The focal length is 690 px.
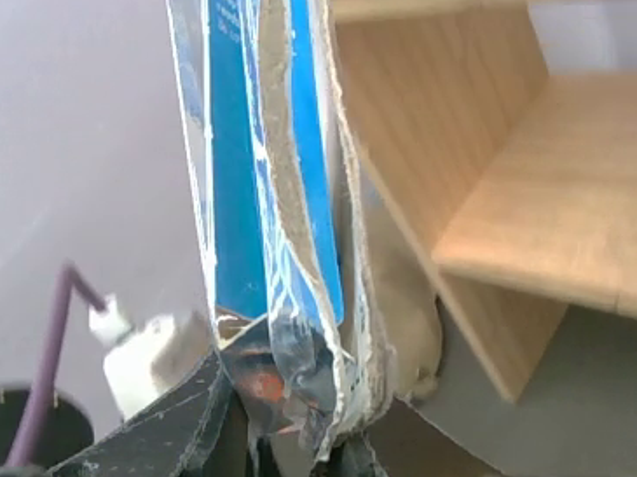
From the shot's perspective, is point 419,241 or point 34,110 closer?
point 419,241

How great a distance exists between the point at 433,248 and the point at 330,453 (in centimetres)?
41.5

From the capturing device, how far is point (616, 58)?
634mm

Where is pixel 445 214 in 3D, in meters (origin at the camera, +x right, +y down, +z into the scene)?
(0.092, -0.018, 0.499)

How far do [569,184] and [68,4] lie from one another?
50.1cm

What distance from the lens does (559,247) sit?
44.2cm

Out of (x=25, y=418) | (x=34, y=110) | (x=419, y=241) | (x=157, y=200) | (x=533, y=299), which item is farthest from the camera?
(x=157, y=200)

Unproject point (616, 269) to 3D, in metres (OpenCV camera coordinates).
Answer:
(0.178, 0.019, 0.410)

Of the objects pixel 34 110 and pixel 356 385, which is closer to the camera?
pixel 356 385

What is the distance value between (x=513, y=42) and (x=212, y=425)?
0.489 m

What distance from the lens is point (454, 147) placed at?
0.493 m

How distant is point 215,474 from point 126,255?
72.1cm

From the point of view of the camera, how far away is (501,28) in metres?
0.506

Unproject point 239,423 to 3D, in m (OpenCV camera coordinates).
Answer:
(-0.011, 0.027, 0.098)

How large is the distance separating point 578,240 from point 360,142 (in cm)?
15.3

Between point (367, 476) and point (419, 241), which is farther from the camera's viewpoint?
point (419, 241)

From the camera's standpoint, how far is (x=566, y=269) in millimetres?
428

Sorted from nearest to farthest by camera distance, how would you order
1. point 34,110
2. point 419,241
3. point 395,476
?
1. point 395,476
2. point 419,241
3. point 34,110

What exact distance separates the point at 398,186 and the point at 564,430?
281 mm

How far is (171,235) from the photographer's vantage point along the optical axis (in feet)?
2.634

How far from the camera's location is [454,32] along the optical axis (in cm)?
46.9

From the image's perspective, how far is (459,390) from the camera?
0.659m

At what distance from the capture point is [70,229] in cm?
72.0
